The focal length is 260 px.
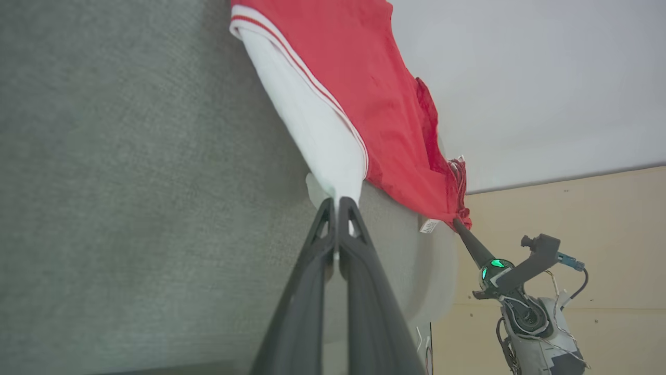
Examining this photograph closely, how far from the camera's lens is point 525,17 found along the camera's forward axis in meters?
0.567

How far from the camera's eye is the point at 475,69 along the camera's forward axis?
700 mm

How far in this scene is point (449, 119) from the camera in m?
0.886

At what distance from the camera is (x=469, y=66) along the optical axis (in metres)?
0.694

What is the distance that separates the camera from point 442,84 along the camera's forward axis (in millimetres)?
754

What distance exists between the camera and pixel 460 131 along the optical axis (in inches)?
36.87

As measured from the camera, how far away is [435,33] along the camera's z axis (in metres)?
0.612

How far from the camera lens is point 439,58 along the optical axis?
0.673 metres

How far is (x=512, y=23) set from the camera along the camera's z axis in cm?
58.1

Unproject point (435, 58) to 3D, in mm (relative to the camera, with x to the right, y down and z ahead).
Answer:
(276, -379, 673)

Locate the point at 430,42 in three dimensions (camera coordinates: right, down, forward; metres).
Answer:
(0.248, -0.397, 0.633)
